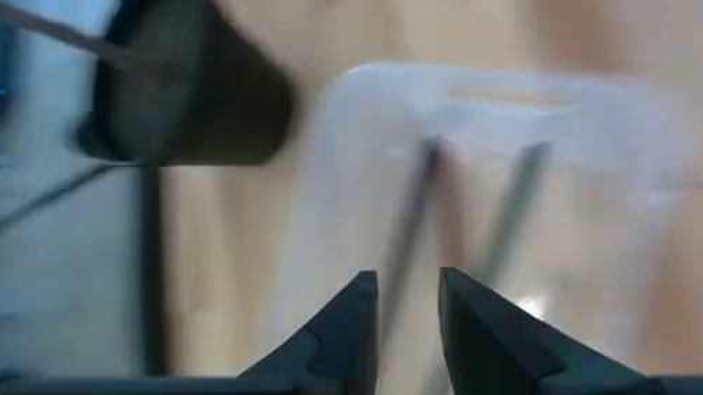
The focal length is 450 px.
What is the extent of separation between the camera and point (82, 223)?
7.362 feet

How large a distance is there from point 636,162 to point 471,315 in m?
0.163

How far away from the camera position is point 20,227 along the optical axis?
2.721 meters

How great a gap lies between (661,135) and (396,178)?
136 millimetres

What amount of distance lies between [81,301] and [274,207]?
2248mm

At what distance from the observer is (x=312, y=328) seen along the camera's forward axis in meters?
0.073

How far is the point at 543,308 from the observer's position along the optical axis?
211 mm

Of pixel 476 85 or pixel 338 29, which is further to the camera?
pixel 338 29

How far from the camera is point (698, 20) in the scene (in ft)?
0.627

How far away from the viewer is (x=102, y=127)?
11.55 inches

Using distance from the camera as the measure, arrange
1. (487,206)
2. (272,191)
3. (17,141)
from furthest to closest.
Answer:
(17,141), (272,191), (487,206)

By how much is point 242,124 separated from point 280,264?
0.104m

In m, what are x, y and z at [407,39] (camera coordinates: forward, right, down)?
(0.282, 0.035, -0.098)

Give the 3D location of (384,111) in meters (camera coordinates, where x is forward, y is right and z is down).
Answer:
(0.283, 0.021, -0.053)

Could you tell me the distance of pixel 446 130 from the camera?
256 millimetres

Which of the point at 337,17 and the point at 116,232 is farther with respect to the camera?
the point at 116,232

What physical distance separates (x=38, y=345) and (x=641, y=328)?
2.928 m

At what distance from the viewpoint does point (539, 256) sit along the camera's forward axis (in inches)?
8.50

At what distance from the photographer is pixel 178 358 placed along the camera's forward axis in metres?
0.374

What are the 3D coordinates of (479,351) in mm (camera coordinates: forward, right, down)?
(75, 22, 26)

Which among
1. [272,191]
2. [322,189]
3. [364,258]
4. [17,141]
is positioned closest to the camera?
[364,258]

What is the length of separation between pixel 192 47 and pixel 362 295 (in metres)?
0.217

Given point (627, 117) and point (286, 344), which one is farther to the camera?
point (627, 117)
